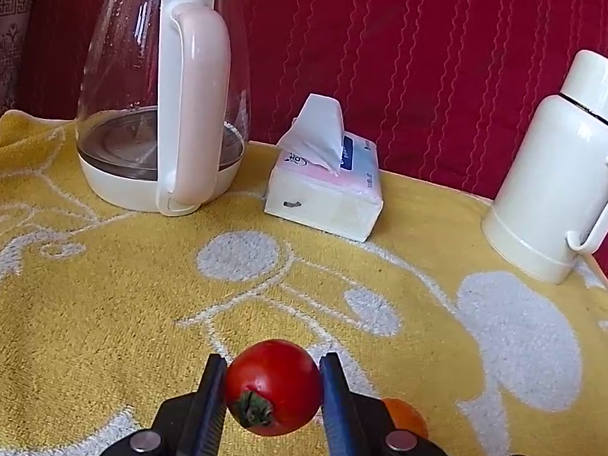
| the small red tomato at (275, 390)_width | 28 millimetres. |
